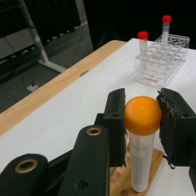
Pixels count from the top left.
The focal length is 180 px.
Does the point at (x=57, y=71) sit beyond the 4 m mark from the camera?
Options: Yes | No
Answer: No
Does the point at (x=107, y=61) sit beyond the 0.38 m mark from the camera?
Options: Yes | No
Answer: Yes
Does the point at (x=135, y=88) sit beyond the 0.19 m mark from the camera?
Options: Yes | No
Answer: Yes
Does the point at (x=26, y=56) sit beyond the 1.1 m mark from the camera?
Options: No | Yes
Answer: Yes
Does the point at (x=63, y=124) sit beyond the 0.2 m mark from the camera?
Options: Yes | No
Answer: Yes
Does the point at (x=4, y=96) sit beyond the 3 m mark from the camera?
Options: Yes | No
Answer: No
